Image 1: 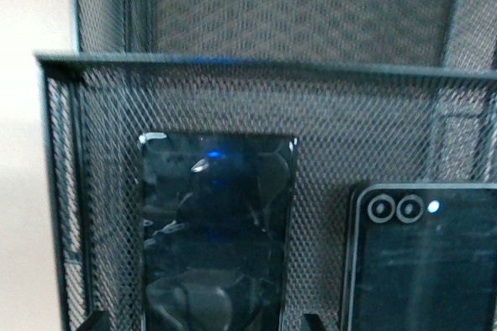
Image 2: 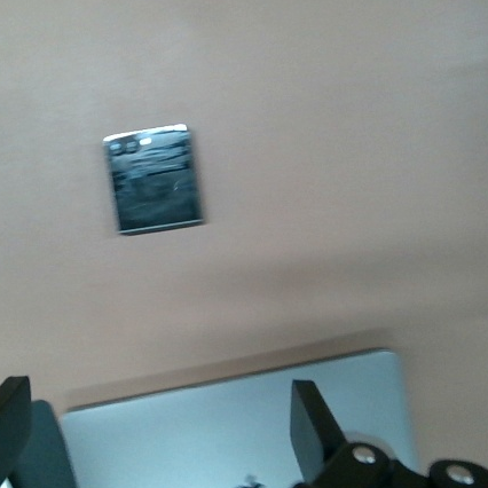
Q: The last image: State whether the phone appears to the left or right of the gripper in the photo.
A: left
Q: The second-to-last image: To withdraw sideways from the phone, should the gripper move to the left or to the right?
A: left
